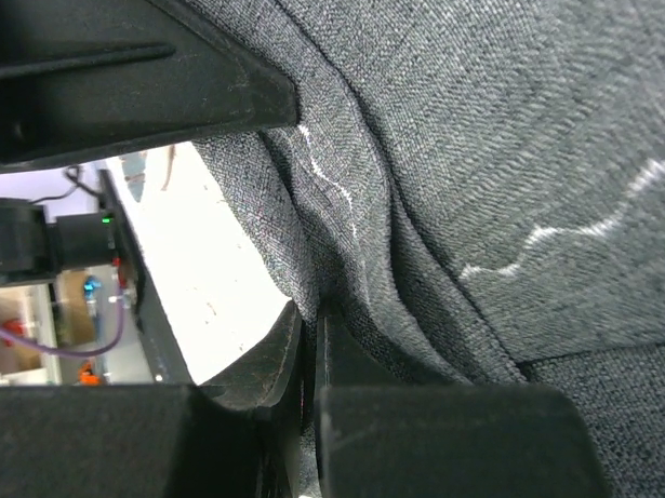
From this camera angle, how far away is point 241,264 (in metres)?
0.223

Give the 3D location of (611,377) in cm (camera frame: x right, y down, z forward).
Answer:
(5.2, 2.4, 7.8)

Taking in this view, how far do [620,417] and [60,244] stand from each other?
513mm

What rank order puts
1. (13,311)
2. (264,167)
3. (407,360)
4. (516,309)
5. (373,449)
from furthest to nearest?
(13,311) > (264,167) > (407,360) > (516,309) > (373,449)

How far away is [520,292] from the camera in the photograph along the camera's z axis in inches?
3.53

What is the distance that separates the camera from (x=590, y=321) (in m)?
0.079

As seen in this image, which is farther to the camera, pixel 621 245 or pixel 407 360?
pixel 407 360

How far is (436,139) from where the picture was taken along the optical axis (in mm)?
98

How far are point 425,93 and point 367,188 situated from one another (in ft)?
0.091

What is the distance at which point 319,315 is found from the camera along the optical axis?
0.127 m

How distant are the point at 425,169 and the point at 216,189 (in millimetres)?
159

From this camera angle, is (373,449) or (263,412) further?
(263,412)

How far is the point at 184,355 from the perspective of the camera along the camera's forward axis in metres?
0.349

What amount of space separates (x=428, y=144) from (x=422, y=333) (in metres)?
0.046

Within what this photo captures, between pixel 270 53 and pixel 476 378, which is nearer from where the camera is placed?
pixel 476 378

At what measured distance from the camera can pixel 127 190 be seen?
1.405 feet

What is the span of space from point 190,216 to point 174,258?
0.205 feet

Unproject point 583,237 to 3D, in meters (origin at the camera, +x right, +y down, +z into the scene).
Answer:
(0.047, -0.002, 0.079)

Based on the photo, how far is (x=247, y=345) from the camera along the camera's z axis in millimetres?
235

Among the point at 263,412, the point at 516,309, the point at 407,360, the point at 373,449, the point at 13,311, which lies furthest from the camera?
the point at 13,311

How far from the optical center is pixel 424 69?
3.76 inches

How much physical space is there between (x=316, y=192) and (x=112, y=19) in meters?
0.069

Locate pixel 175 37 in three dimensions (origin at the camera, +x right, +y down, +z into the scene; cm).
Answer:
(-4.1, -5.5, 11.0)
